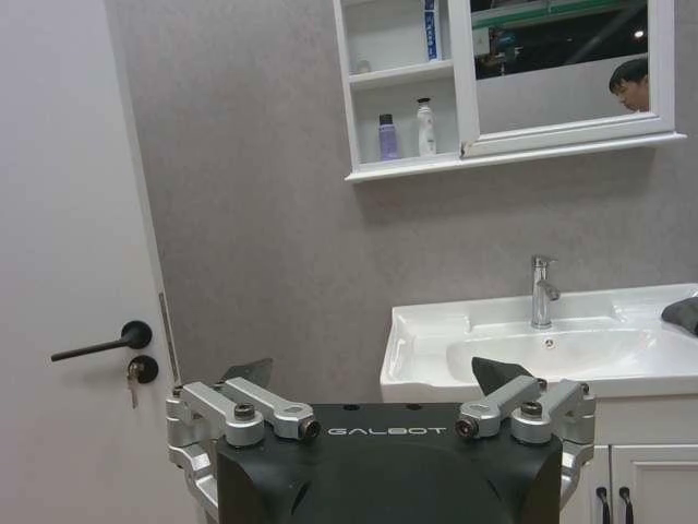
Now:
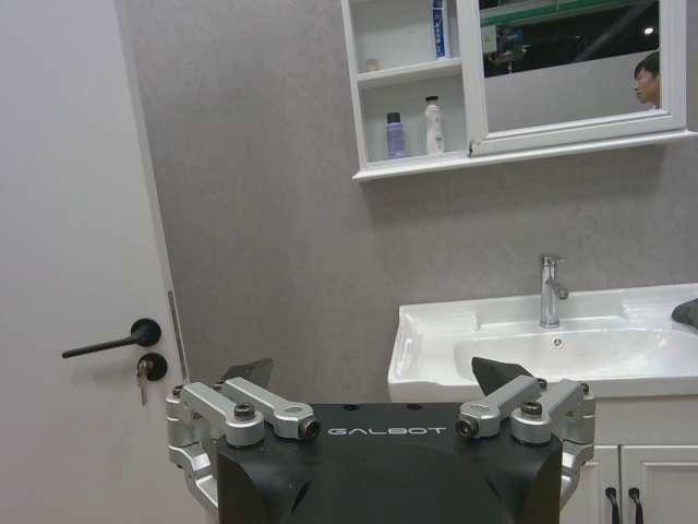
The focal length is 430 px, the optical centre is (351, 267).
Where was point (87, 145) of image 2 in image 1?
[77, 146]
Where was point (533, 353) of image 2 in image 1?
[525, 353]
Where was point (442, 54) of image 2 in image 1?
[434, 56]
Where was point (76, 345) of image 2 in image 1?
[66, 348]
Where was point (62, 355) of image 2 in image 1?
[51, 358]
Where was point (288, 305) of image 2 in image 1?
[281, 306]
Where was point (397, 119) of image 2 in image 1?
[389, 121]
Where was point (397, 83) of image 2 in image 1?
[390, 85]
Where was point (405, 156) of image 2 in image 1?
[397, 158]
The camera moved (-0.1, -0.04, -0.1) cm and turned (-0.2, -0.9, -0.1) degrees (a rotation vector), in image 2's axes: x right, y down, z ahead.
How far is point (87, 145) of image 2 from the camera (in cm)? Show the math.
In image 1: (77, 146)
Lens distortion: small
Without the rotation = (77, 146) rotated by (0.2, 0.9, 0.1) degrees = (86, 145)
Parallax in x = 86 - 87 = -1 px, too small to triangulate
Depth by eye ≈ 51.5 cm
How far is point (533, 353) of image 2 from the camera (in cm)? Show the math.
In image 1: (525, 353)
Lens distortion: small
Without the rotation = (525, 353) rotated by (0.2, 0.9, 0.1) degrees = (533, 352)
Parallax in y = 352 - 353 = -1 px, too small to triangulate
Depth by eye ≈ 76.2 cm
